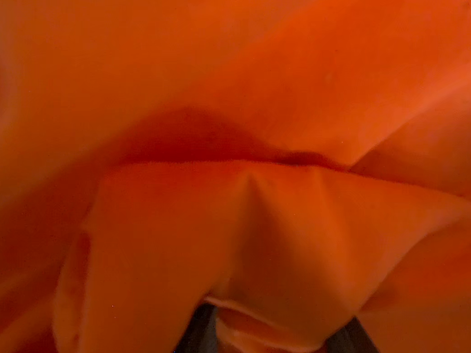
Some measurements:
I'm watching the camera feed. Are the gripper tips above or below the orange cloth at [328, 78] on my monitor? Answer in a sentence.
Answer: The gripper tips appear below the orange cloth at [328, 78] in the picture.
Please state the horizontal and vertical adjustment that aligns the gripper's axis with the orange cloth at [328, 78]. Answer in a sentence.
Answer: Relative to where the gripper currently aims, the orange cloth lies 1.3 cm right and 6.9 cm up.
